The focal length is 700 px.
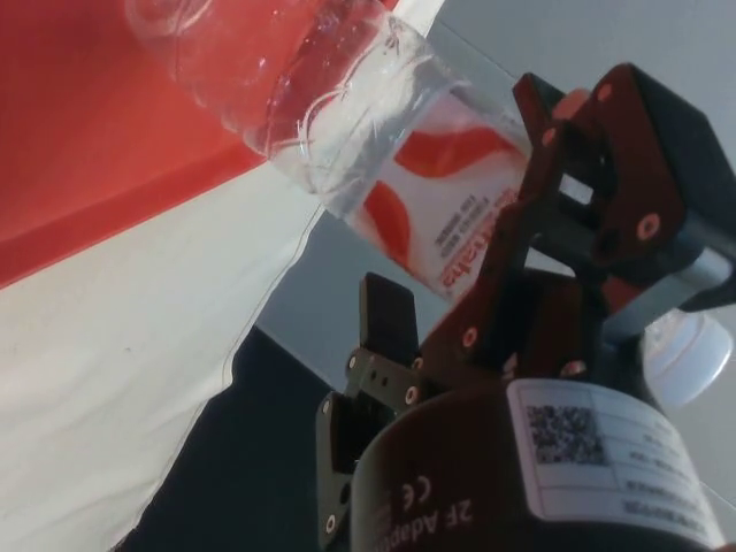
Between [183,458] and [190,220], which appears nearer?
[190,220]

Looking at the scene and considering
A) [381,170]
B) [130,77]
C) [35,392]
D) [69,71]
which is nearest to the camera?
[381,170]

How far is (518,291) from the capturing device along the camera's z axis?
0.489ft

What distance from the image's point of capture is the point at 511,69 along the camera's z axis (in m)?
1.045

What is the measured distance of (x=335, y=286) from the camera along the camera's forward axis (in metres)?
1.161

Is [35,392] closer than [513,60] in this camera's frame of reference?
Yes

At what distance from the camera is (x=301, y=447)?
44.20 inches

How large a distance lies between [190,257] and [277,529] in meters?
0.750

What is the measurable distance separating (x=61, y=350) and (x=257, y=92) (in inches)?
9.81

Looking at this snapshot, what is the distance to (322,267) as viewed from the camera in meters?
1.152

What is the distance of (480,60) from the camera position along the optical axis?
3.463 ft

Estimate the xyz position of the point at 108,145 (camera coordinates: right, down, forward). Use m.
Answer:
(-0.109, -0.060, 0.293)

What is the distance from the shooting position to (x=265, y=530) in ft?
3.636

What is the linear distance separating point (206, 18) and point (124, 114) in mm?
80

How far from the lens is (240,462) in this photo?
43.13 inches

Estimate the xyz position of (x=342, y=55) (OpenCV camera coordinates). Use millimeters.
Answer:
(-8, -70, 210)

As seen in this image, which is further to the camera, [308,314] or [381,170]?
[308,314]

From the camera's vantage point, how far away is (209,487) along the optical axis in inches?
43.02

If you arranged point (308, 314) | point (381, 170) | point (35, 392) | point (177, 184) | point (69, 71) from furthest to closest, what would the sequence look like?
point (308, 314)
point (35, 392)
point (177, 184)
point (69, 71)
point (381, 170)

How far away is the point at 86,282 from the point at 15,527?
29.7 centimetres

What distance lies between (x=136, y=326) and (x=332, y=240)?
2.169 feet

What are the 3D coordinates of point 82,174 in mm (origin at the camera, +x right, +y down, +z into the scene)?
(-119, -47, 291)

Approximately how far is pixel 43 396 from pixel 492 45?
33.00 inches
